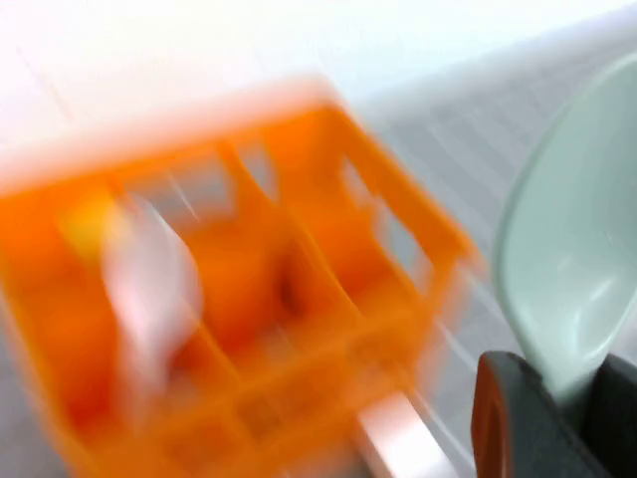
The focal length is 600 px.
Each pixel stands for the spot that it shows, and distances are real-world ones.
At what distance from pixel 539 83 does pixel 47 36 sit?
1.827 ft

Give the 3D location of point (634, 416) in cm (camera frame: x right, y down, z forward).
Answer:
(4.9, 2.5, 9.3)

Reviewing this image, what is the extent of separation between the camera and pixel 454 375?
46.9 centimetres

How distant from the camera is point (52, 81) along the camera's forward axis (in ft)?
1.59

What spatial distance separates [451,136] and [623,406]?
1.837ft

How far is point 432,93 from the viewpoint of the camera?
696mm

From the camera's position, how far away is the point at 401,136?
0.62 meters

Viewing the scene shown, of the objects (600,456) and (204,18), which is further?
(204,18)

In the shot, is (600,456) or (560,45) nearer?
(600,456)

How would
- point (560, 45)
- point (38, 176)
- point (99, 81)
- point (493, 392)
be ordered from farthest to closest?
point (560, 45) > point (99, 81) > point (38, 176) > point (493, 392)

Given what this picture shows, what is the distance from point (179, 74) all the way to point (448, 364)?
0.34 metres

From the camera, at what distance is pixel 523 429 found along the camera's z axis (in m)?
0.08

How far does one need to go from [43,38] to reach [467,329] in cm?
40.7

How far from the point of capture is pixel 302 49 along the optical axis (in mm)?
584

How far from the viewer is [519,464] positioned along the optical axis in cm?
7.6

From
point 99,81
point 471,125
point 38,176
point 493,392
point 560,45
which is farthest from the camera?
point 560,45

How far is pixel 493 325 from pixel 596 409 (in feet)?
1.40

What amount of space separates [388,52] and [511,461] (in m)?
0.61

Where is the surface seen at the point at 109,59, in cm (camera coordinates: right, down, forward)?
(-16.8, -15.8, 49.8)

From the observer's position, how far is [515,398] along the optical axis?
3.64 inches

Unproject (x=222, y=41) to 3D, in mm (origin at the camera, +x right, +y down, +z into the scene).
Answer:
(-82, -187, 538)

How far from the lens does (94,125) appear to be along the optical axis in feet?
1.71

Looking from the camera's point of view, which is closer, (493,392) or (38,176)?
(493,392)
